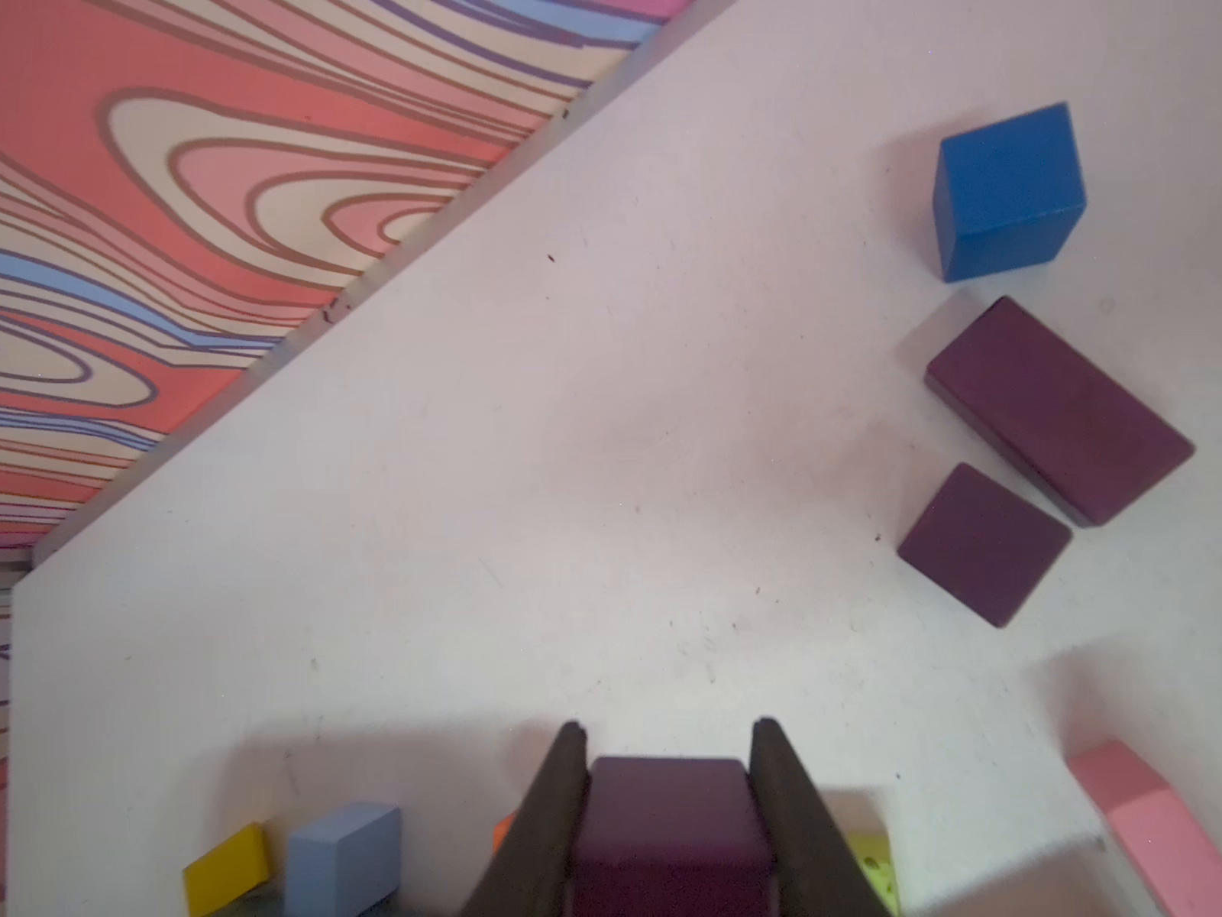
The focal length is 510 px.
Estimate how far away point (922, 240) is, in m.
0.178
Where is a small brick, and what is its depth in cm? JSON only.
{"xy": [984, 542], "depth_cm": 13.3}
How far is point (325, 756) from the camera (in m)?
0.255
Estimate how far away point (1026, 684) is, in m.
0.150
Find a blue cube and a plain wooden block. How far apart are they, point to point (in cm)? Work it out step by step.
Blue cube: at (1010, 183), depth ≈ 14.2 cm
Plain wooden block: at (1178, 861), depth ≈ 11.2 cm
Offset across the image ≈ 15.4 cm
Depth offset = 14.2 - 11.2 = 3.0 cm
Distance = √(offset across the image² + depth offset²) = √(15.4² + 3.0²) = 15.7 cm
